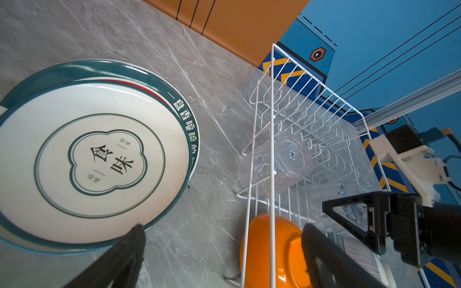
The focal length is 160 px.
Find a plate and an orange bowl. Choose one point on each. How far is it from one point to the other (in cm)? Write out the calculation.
Plate: pixel (85, 125), depth ~ 18.7 cm
Orange bowl: pixel (292, 276), depth ~ 18.4 cm
Gap across the image ~ 28.8 cm
Depth gap = 18.7 - 18.4 = 0.3 cm
Straight-line distance = sqrt(gap across the image**2 + depth gap**2) = sqrt(28.8**2 + 0.3**2) = 28.8 cm
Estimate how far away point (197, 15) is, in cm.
42.7
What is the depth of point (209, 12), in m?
0.42
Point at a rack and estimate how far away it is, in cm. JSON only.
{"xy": [309, 115], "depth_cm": 54.2}
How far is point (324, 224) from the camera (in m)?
0.36
